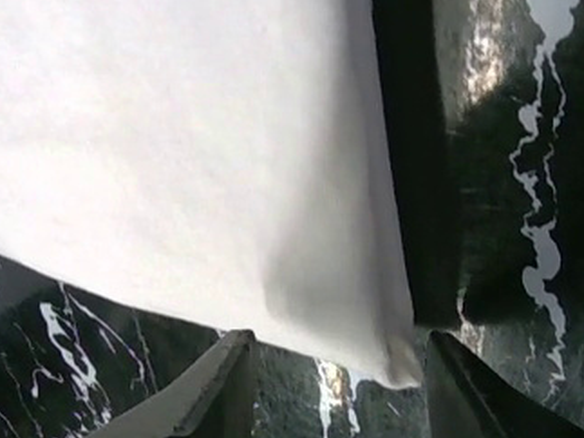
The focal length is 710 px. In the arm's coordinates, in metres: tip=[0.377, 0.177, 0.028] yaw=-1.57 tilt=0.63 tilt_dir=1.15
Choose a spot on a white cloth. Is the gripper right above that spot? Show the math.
White cloth: pixel (73, 33)
Spot straight below the gripper: (338, 342)
Error right in the image ≈ -0.063 m
Error up in the image ≈ 0.055 m
Image right, in the arm's axes = (cos(yaw), sin(yaw)) = (cos(-1.57), sin(-1.57)) = (0.001, -1.000)
Image up, in the arm's axes = (-sin(yaw), cos(yaw)) = (1.000, 0.001)
Move = error right × image right + error up × image up = -0.063 × (0.001, -1.000) + 0.055 × (1.000, 0.001) = (0.055, 0.063) m
Goal = tip + move = (0.377, 0.177) + (0.055, 0.063) = (0.432, 0.240) m
Length of the move = √(0.055² + 0.063²) = 0.084 m
Lined up (within 0.02 m)? 0.084 ≥ 0.02, so no
